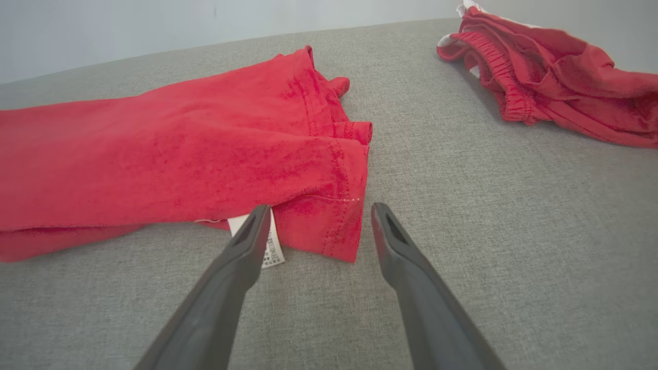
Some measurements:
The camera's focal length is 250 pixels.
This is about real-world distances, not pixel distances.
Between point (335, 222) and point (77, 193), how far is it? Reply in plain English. Close to 143 mm.
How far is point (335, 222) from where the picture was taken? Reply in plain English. Somewhere near 142 mm.
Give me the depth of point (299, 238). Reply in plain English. It's 145 mm away.
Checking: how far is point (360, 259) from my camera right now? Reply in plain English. 143 mm, roughly.
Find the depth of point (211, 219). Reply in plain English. It's roughly 143 mm from the lens.
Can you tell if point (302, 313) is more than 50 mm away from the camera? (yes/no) yes
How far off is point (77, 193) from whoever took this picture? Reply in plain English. Its depth is about 131 mm.
